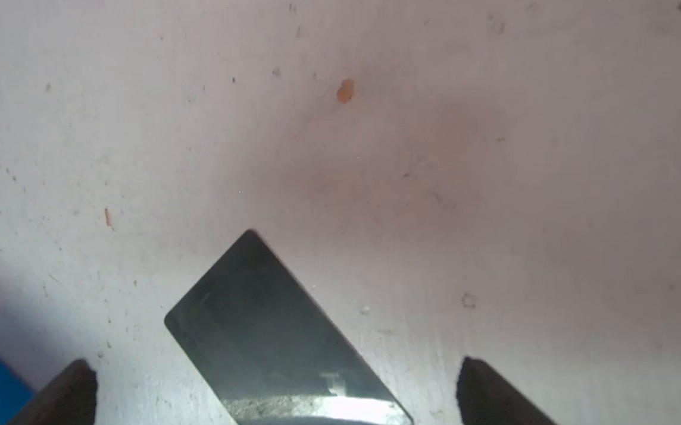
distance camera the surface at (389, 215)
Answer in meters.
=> 0.144 meters
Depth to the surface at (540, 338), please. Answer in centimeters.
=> 14.4 centimeters
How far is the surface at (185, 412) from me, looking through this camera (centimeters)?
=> 16.3 centimeters
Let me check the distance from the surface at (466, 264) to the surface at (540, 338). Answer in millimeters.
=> 29 millimeters
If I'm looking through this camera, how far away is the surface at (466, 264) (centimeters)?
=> 14.3 centimeters
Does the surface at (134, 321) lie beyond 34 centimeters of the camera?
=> No
